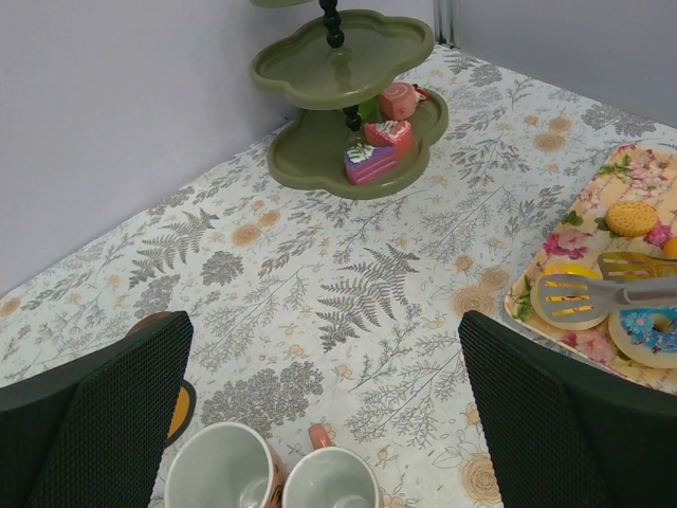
Depth comparison of the surface at (486, 460) and the surface at (58, 280): the farther is the surface at (58, 280).
The 3D distance between the surface at (384, 35) and the surface at (486, 460) comes to 524mm.
A straight line from the surface at (58, 280) to the surface at (632, 51) would be 870mm long.
Looking through the camera, the surface at (632, 51) is about 629mm away.
The range from the camera to the surface at (218, 149) is 739mm.
Taking depth into account, the surface at (7, 168) and the surface at (218, 149) are 288mm apart.
Of the surface at (384, 35) and the surface at (489, 345), the camera is farther from the surface at (384, 35).
From the viewpoint of this photo, the surface at (7, 168) is 571mm away.
